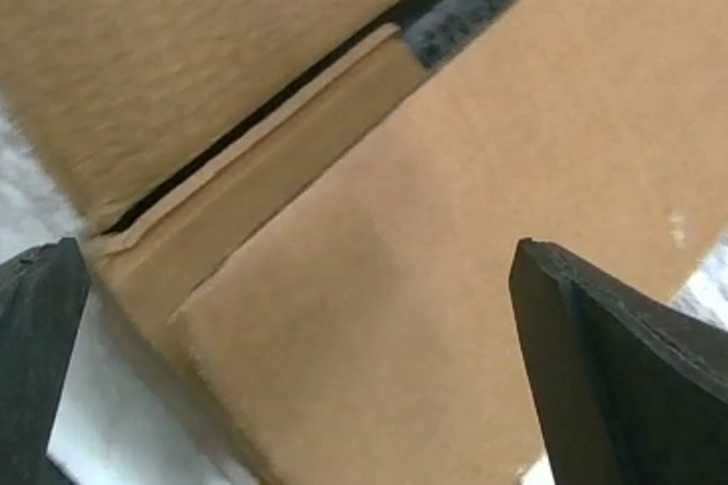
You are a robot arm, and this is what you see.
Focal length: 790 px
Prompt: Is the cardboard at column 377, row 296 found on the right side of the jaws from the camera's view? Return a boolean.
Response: True

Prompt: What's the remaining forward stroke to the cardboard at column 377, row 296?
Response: 1.4 centimeters

